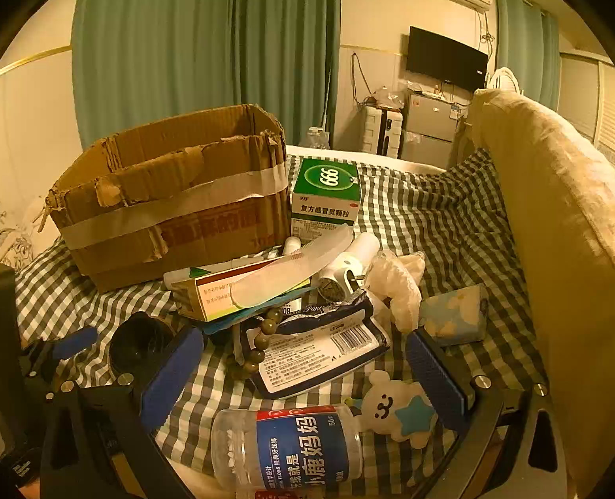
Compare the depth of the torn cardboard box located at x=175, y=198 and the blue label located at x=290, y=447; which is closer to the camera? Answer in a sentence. Between the torn cardboard box located at x=175, y=198 and the blue label located at x=290, y=447, the one more in the foreground is the blue label.
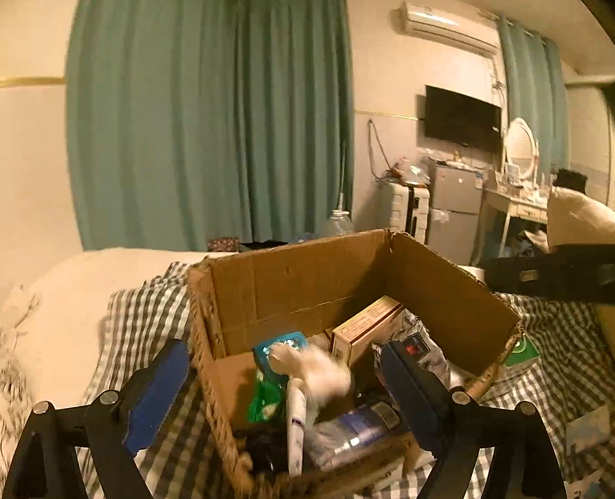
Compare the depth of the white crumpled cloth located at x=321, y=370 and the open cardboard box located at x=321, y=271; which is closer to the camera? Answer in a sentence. Between the white crumpled cloth located at x=321, y=370 and the open cardboard box located at x=321, y=271, the one more in the foreground is the white crumpled cloth.
